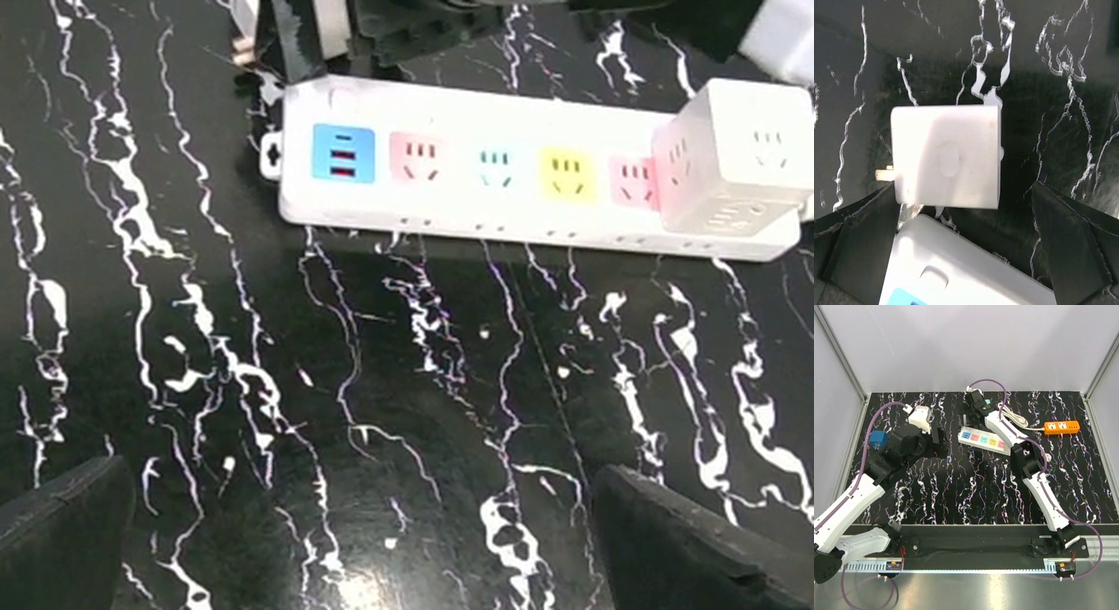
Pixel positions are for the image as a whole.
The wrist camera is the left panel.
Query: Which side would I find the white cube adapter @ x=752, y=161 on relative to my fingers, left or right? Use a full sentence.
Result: To line up with the white cube adapter @ x=752, y=161, the gripper must shift right.
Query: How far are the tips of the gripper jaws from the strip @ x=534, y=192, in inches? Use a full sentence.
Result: The separation between the fingertips and the strip @ x=534, y=192 measures 12.9 in.
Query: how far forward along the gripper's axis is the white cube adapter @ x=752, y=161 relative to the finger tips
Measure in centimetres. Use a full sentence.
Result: In the gripper's forward direction, the gap from the tips to the white cube adapter @ x=752, y=161 measures 26.2 cm.
